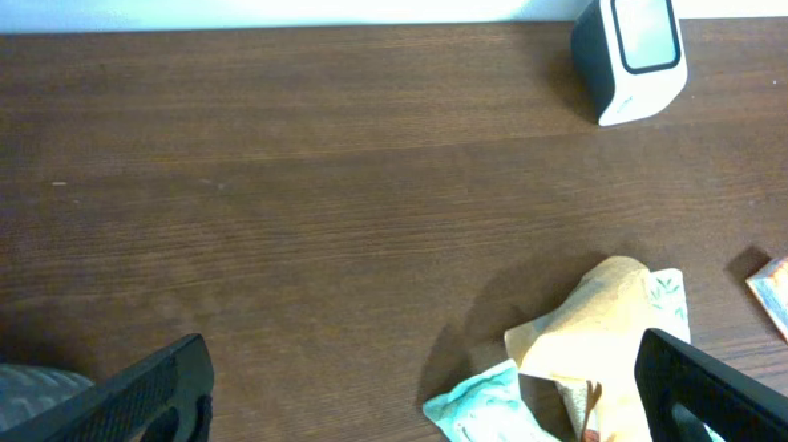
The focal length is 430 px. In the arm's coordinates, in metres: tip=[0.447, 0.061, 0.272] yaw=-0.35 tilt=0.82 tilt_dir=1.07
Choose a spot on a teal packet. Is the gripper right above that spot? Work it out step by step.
Teal packet: pixel (480, 414)
Spot straight below the gripper: (371, 359)
Gap right in the image ≈ 0.082 m
Gap up in the image ≈ -0.039 m
Image right, in the arm's axes = (cos(yaw), sin(yaw)) = (cos(-0.35), sin(-0.35)) = (0.939, -0.343)
Image up, in the arm's axes = (-sin(yaw), cos(yaw)) = (0.343, 0.939)
Move = gap right × image right + gap up × image up = 0.082 × (0.939, -0.343) + (-0.039) × (0.343, 0.939) = (0.064, -0.065) m
New position = tip + move = (0.447, 0.061) + (0.064, -0.065) = (0.511, -0.004) m
Length of the move = √(0.064² + (-0.065)²) = 0.091 m
Lined up (within 0.02 m)? 0.091 ≥ 0.02, so no
